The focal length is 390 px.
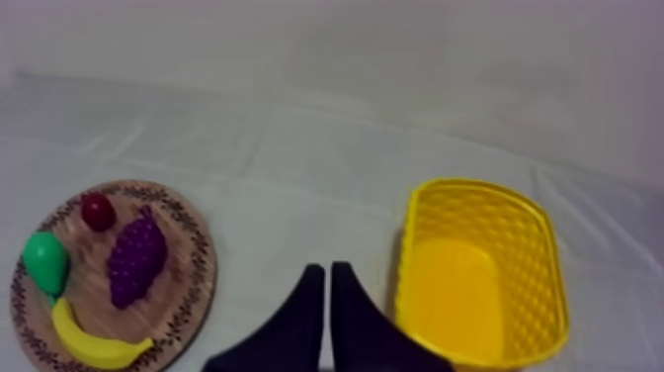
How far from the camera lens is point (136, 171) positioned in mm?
527

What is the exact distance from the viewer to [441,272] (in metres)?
0.465

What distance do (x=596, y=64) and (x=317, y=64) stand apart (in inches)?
18.34

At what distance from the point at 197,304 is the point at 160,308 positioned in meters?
0.047

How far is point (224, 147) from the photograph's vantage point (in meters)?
0.575

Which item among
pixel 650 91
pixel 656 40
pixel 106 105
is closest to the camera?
pixel 656 40

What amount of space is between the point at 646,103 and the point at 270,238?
672mm

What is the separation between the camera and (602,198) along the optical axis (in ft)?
1.921

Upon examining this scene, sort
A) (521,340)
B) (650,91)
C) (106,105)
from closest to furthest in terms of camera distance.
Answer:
(521,340) → (650,91) → (106,105)

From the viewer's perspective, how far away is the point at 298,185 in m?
0.541

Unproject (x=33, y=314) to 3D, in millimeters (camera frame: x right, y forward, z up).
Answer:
(-390, 347, -160)

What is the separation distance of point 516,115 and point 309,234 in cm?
39.9

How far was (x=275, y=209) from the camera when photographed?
50.9 centimetres

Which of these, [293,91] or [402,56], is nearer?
[402,56]

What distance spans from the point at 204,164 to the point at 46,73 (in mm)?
562

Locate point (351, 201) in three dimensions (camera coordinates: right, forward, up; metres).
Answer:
(0.011, 0.530, -0.019)

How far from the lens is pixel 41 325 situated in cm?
34.0

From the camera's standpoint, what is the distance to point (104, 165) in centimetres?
52.8

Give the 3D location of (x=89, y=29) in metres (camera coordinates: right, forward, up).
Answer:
(-0.511, 0.602, 0.318)

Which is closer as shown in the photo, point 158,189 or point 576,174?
point 158,189

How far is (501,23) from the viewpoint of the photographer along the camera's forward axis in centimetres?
50.5

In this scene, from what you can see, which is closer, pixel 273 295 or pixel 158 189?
pixel 273 295

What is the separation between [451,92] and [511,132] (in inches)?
5.22
